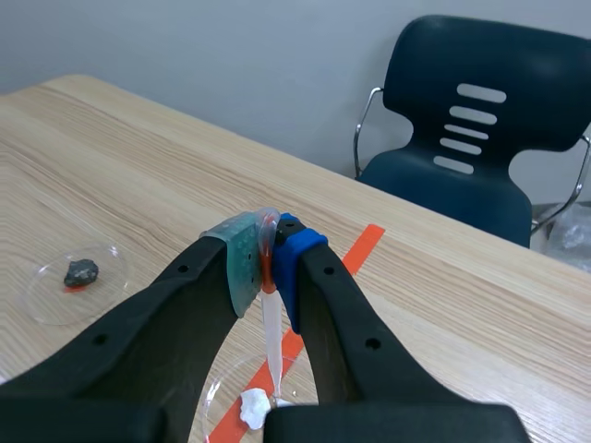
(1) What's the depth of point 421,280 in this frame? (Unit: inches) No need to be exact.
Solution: Roughly 14in from the viewpoint.
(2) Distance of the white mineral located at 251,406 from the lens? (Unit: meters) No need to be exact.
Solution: Close to 0.26m.
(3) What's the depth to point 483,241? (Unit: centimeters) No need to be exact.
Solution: Close to 41cm.
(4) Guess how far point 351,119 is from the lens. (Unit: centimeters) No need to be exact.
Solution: Roughly 105cm.
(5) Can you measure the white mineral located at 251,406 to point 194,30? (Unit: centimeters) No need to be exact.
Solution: 94cm
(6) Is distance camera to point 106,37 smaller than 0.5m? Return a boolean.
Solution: false
